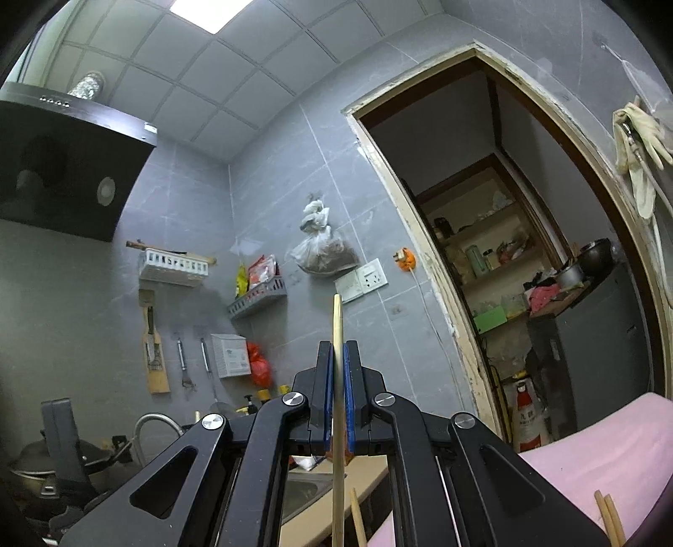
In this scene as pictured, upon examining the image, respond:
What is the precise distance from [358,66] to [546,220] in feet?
5.158

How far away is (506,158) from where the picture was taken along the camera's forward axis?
4.914 ft

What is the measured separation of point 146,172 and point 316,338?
41.31 inches

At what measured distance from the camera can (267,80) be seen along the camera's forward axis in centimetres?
97.9

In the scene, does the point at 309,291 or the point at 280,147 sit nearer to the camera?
the point at 309,291

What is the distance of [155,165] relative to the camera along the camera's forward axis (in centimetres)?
92.8

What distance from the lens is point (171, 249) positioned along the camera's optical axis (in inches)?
34.58

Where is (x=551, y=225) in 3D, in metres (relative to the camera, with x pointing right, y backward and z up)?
(1.517, -1.302, 0.387)

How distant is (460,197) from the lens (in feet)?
6.265

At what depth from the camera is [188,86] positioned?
837 mm

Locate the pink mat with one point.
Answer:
[589, 458]

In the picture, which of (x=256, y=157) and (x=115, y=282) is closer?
(x=115, y=282)

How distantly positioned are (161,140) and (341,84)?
98.3 cm

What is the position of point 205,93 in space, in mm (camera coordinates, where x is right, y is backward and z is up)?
(-641, -917, 933)

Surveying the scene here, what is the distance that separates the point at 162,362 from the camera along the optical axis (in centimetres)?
66.0

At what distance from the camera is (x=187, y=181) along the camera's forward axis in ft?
3.547

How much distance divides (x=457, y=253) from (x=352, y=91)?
1.407 meters

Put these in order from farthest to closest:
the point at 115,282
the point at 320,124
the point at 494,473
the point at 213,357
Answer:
the point at 320,124 → the point at 213,357 → the point at 115,282 → the point at 494,473
